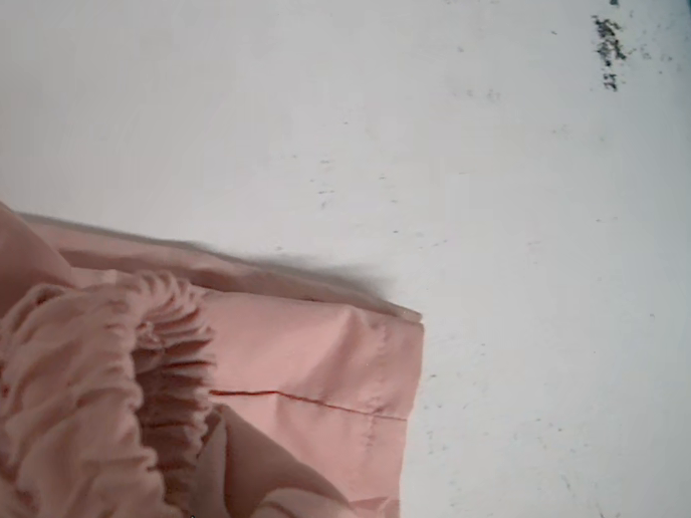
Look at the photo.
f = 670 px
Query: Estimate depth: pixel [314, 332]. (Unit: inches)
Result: 12.5
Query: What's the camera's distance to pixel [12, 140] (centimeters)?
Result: 27.2
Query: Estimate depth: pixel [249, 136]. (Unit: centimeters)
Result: 33.6
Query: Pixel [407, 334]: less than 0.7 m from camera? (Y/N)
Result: Y.
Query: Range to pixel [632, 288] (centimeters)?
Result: 45.3
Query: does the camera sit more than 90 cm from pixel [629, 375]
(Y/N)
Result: N.
